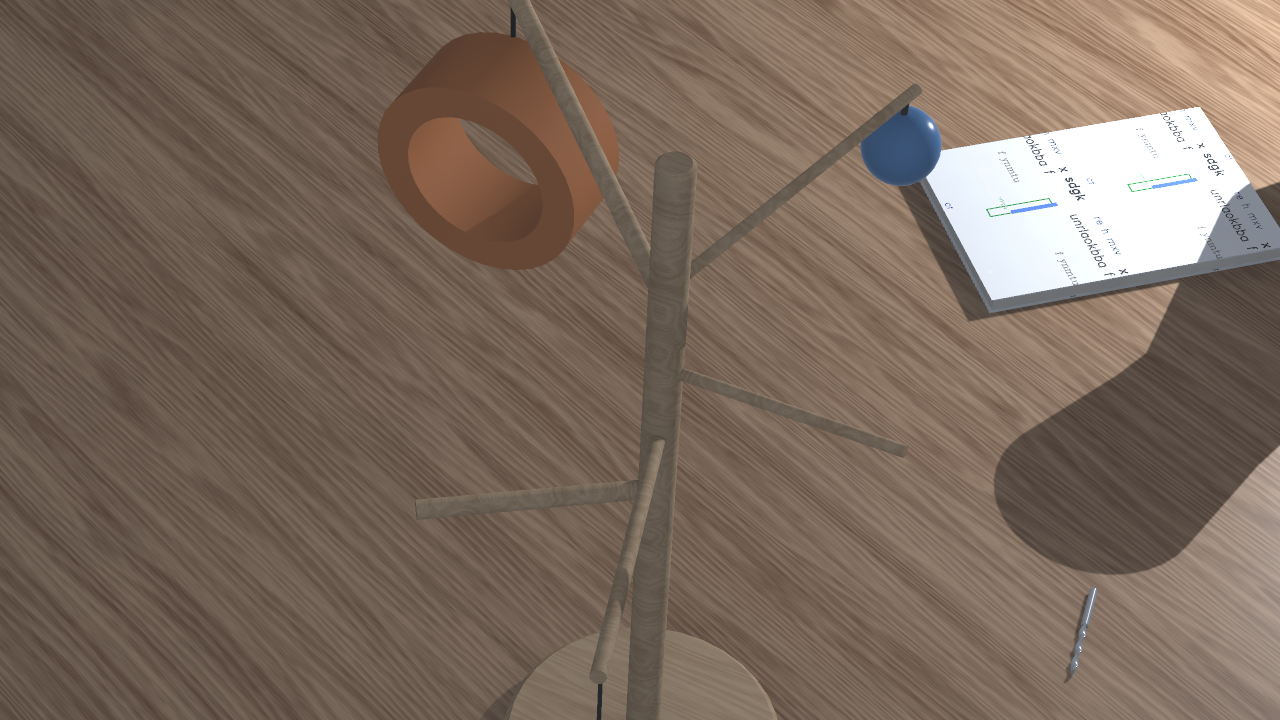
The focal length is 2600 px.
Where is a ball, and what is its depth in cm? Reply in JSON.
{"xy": [903, 148], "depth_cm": 126.1}
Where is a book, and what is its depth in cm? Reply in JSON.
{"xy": [1099, 209], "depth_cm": 175.5}
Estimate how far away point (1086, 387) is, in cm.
165.6
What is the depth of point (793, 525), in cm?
156.7
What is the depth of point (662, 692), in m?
1.46
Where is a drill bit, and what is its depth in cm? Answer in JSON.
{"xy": [1083, 627], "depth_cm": 151.6}
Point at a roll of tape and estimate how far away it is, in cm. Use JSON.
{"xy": [465, 180], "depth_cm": 133.1}
